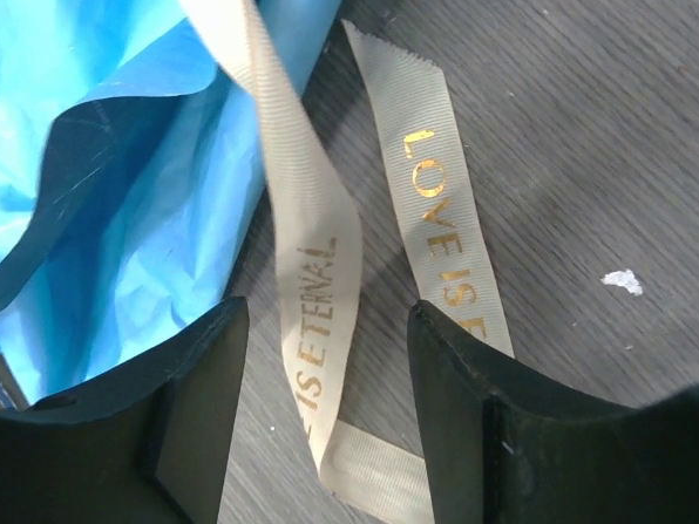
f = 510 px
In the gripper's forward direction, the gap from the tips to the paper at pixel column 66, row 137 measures 2 cm.
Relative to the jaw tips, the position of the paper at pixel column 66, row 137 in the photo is higher.
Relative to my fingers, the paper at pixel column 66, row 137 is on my left.
